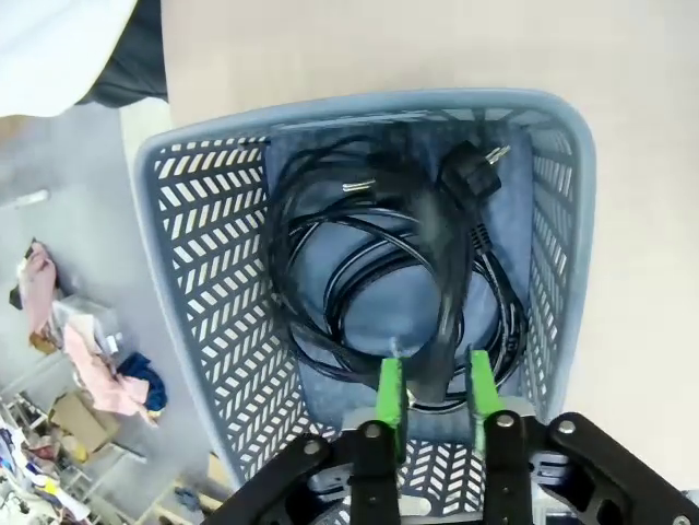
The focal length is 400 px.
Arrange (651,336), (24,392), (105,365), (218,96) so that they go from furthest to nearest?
(24,392)
(105,365)
(218,96)
(651,336)

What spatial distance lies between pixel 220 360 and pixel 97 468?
4.060 metres

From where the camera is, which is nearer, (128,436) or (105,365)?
(105,365)

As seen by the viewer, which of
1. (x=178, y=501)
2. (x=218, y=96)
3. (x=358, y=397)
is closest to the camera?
(x=218, y=96)

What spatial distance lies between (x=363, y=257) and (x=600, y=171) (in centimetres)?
18.2

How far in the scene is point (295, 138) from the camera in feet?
0.927

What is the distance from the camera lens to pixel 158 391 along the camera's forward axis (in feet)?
6.574

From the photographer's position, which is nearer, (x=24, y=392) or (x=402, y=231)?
(x=402, y=231)

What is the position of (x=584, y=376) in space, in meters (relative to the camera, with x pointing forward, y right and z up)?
(0.277, 0.192, -0.088)

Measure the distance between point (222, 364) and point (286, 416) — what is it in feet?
0.371

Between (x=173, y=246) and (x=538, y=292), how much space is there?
0.219m

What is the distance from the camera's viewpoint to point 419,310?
0.304 metres

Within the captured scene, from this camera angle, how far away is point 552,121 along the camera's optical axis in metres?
0.137

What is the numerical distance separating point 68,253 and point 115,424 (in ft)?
4.372

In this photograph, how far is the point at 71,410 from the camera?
88.51 inches

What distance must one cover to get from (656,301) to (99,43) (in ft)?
1.750

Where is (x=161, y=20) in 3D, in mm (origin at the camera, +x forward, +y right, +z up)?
(320, -196, 258)

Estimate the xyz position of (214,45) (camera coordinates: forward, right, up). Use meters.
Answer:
(0.281, -0.114, 0.187)

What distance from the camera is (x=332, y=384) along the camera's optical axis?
1.191ft

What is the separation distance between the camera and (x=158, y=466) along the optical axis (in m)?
2.548

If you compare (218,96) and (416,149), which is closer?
(416,149)

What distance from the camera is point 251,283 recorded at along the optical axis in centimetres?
29.9

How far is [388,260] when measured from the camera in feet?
0.934
